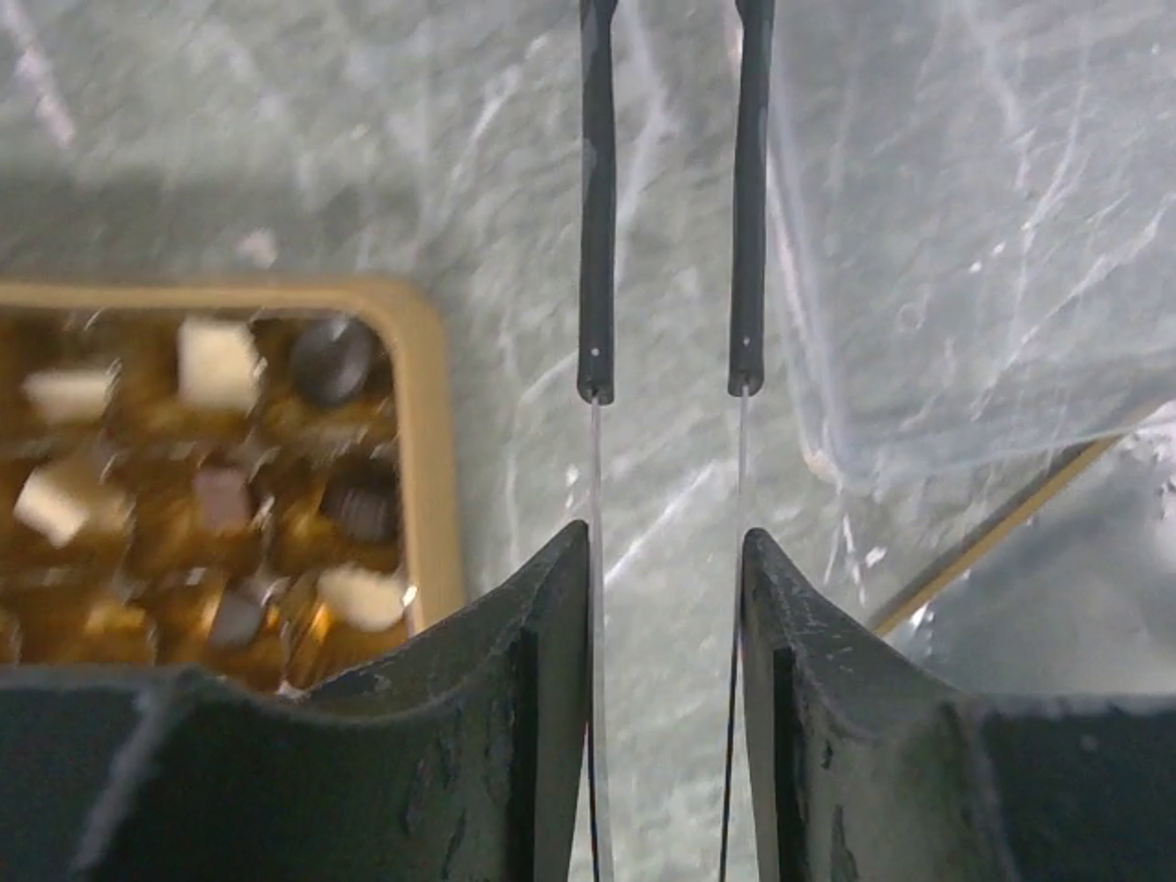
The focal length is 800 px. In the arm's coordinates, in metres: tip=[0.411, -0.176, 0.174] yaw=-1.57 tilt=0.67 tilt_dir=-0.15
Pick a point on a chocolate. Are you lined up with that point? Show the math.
Chocolate: at (335, 350)
Going straight down, the gripper lands at: (640, 399)
Error right in the image: about -0.099 m
Error up in the image: about 0.023 m
Image right, in the arm's axes = (cos(yaw), sin(yaw)) = (cos(-1.57), sin(-1.57)) = (0.001, -1.000)
Image up, in the arm's axes = (-sin(yaw), cos(yaw)) = (1.000, 0.001)
Move = error right * image right + error up * image up = -0.099 * (0.001, -1.000) + 0.023 * (1.000, 0.001) = (0.023, 0.099) m
New position = tip + move = (0.411, -0.176) + (0.023, 0.099) = (0.434, -0.077) m
Length of the move = sqrt(0.023^2 + 0.099^2) = 0.102 m
Lined up (within 0.02 m)? 0.102 >= 0.02, so no
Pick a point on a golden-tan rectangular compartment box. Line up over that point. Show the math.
Golden-tan rectangular compartment box: at (70, 592)
Going straight down, the gripper lands at: (640, 399)
Error right in the image: about -0.184 m
Error up in the image: about -0.053 m
Image right, in the arm's axes = (cos(yaw), sin(yaw)) = (cos(-1.57), sin(-1.57)) = (0.001, -1.000)
Image up, in the arm's axes = (-sin(yaw), cos(yaw)) = (1.000, 0.001)
Move = error right * image right + error up * image up = -0.184 * (0.001, -1.000) + (-0.053) * (1.000, 0.001) = (-0.053, 0.184) m
New position = tip + move = (0.411, -0.176) + (-0.053, 0.184) = (0.358, 0.008) m
Length of the move = sqrt((-0.053)^2 + 0.184^2) = 0.191 m
Lined up before the move (within 0.02 m)? 0.191 >= 0.02, so no
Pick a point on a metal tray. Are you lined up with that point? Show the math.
Metal tray: at (1145, 579)
Going straight down, the gripper lands at: (640, 399)
Error right in the image: about 0.220 m
Error up in the image: about -0.083 m
Image right, in the arm's axes = (cos(yaw), sin(yaw)) = (cos(-1.57), sin(-1.57)) = (0.001, -1.000)
Image up, in the arm's axes = (-sin(yaw), cos(yaw)) = (1.000, 0.001)
Move = error right * image right + error up * image up = 0.220 * (0.001, -1.000) + (-0.083) * (1.000, 0.001) = (-0.083, -0.220) m
New position = tip + move = (0.411, -0.176) + (-0.083, -0.220) = (0.328, -0.396) m
Length of the move = sqrt((-0.083)^2 + (-0.220)^2) = 0.235 m
Lined up (within 0.02 m)? 0.235 >= 0.02, so no
